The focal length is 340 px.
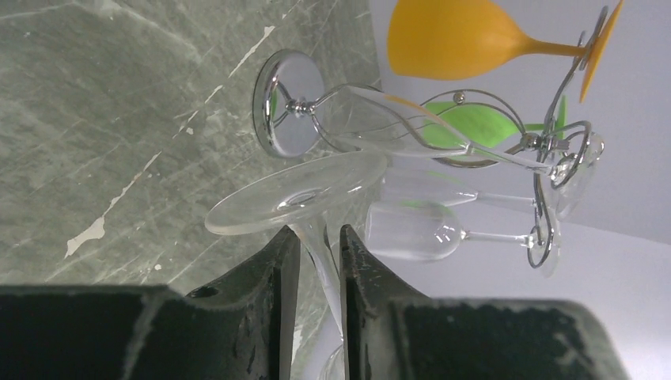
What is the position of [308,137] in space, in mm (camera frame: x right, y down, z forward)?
(-40, -82, 514)

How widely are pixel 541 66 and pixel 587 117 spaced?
13.8 cm

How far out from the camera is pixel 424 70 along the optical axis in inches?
12.81

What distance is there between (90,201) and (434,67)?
1.045 feet

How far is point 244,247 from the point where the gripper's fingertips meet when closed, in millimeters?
338

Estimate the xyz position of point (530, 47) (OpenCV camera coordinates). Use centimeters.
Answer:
(16.6, -12.3, 28.6)

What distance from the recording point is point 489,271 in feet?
2.719

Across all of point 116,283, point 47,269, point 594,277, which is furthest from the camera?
point 594,277

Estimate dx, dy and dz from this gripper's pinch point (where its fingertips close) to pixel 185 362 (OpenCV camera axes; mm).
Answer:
(-12, 3, -109)

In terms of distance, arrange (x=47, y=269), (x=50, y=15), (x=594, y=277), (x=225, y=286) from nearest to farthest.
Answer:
(x=225, y=286)
(x=50, y=15)
(x=47, y=269)
(x=594, y=277)

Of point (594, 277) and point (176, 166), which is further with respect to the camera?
point (594, 277)

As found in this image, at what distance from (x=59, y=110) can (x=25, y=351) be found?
27.8 centimetres

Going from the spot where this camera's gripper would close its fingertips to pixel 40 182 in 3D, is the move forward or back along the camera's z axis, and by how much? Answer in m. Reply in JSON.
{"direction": "forward", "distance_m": 0.090}

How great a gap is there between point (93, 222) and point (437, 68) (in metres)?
0.328

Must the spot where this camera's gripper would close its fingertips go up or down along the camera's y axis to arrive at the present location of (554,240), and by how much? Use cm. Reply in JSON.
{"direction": "down", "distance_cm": 2.5}

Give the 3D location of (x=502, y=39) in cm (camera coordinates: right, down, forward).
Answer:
(14.2, -12.9, 28.6)

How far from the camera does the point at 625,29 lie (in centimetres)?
49.6

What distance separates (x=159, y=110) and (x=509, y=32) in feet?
1.026

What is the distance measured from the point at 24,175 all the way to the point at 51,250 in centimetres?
6.1

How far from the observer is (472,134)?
0.443 m

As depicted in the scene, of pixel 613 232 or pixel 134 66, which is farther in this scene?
pixel 613 232

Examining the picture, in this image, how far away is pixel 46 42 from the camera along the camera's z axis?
22.6cm

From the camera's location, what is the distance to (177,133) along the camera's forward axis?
33.1 centimetres

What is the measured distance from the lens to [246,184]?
43.8cm

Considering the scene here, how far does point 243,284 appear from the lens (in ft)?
0.273

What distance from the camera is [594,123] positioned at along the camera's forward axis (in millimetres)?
626

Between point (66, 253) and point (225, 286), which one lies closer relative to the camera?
point (225, 286)
